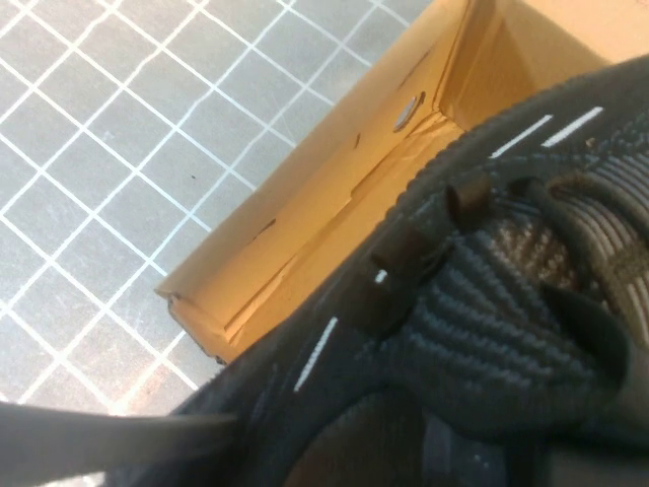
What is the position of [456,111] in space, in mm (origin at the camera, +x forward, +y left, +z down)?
(385, -89, -88)

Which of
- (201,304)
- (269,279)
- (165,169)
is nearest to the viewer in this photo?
(201,304)

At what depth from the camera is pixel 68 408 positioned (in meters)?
0.365

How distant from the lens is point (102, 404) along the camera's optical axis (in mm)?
366

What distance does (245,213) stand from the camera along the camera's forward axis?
0.262 m

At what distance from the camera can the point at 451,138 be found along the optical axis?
1.295 ft

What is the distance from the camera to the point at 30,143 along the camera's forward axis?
0.412m

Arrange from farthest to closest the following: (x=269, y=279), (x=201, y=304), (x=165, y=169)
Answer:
(x=165, y=169) → (x=269, y=279) → (x=201, y=304)

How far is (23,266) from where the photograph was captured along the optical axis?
39.0 cm

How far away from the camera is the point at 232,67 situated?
0.421 metres

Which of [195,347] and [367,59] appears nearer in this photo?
[195,347]

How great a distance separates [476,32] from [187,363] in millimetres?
247

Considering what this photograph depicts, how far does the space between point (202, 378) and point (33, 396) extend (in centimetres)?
10.2

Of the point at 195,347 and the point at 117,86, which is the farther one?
the point at 117,86

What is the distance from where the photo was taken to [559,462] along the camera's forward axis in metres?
0.063

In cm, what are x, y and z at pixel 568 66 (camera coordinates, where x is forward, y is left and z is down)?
(29.0, -11.9, -8.7)

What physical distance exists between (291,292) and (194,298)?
117mm

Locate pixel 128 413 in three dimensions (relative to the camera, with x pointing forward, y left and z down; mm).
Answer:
(366, 111, 97)

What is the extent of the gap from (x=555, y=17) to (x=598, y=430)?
9.88 inches

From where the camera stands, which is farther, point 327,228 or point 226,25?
point 226,25

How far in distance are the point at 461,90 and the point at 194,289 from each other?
0.675ft

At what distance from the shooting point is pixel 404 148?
39.2 cm

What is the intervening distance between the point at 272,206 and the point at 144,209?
0.511 ft
